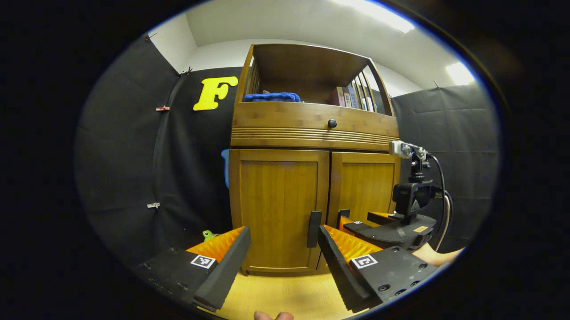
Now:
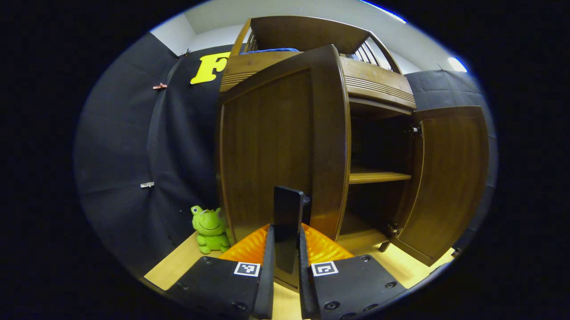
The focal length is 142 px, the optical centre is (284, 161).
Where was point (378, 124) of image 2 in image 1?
hidden
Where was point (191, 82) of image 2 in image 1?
[194, 108]
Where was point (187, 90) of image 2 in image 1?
[190, 116]
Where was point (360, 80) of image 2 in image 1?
[350, 132]
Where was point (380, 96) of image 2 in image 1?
[366, 146]
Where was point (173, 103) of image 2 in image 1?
[176, 127]
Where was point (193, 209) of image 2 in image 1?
[204, 232]
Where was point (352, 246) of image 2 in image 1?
hidden
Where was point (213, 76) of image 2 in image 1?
[216, 104]
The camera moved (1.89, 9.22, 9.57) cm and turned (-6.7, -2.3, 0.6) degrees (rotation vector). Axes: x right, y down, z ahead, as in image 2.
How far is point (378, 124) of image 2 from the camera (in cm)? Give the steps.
Match in image 1: hidden, so can't triangulate
Depth ≈ 48.5 cm
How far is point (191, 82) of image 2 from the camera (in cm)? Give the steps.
Match in image 1: (194, 108)
Lens distortion: too large to triangulate
Depth ≈ 63.7 cm
